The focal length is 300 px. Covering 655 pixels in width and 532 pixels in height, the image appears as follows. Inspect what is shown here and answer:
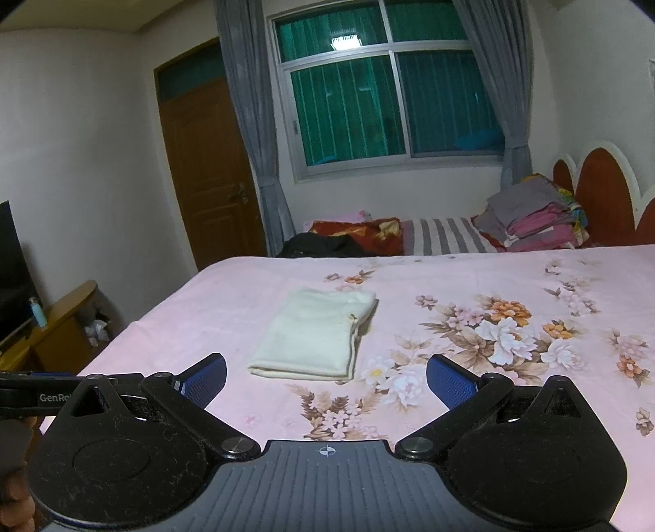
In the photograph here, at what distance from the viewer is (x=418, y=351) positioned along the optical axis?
0.50 meters

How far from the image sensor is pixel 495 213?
5.464ft

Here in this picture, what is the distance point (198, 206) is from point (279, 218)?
0.84 meters

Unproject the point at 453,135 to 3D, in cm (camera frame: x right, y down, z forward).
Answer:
(93.3, -106.3, 189.7)

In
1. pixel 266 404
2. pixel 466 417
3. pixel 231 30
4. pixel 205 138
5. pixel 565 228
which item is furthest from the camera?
pixel 205 138

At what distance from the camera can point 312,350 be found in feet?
1.68

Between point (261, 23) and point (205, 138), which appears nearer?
point (261, 23)

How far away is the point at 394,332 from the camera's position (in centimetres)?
56.1

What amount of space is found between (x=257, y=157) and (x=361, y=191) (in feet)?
2.65

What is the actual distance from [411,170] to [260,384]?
6.498ft

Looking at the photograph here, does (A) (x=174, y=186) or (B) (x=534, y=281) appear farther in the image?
(A) (x=174, y=186)

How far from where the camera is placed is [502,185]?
188.6 centimetres

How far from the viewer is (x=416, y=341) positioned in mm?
525

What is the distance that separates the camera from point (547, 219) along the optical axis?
50.96 inches

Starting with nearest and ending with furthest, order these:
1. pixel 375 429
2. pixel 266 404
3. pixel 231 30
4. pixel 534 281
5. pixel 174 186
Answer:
pixel 375 429
pixel 266 404
pixel 534 281
pixel 231 30
pixel 174 186

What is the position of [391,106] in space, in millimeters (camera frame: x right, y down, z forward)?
(484, -1276, 1918)

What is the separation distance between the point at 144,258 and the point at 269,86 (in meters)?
1.76

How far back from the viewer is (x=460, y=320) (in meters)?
0.55

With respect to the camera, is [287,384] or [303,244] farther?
[303,244]

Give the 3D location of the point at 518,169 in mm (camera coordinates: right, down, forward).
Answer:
(1385, -810, 1766)

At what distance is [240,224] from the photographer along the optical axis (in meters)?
2.45

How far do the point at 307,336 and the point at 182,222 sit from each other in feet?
8.19

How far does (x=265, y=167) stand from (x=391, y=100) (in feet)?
3.46
